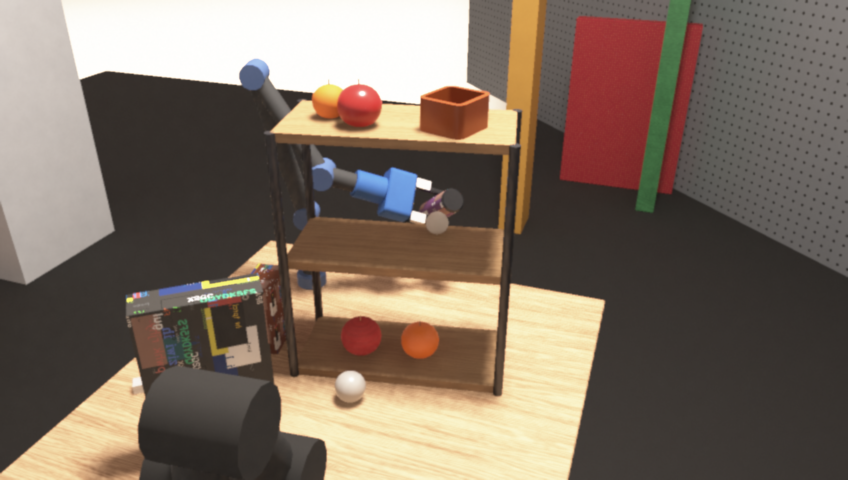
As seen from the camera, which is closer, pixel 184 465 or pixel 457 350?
pixel 184 465

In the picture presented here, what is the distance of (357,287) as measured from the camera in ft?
5.299

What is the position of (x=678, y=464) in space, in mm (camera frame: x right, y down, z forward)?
(842, 743, 2278)

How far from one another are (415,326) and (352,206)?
2759 millimetres

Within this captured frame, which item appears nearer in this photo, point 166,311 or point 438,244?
point 166,311

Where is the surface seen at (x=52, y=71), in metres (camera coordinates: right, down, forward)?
(-1.724, -0.782, 3.195)

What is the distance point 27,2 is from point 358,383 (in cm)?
273.1

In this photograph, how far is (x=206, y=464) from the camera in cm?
64.8

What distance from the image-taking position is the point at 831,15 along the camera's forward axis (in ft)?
10.409

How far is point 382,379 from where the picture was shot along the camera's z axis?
4.295 feet

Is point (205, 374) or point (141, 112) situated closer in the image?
point (205, 374)

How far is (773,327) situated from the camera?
2.974 metres

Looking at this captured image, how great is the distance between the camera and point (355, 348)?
132.4 cm

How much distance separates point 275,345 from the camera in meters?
1.376

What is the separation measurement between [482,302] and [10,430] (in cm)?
185.9

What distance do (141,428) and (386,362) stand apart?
0.719m

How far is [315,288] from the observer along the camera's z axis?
4.726ft

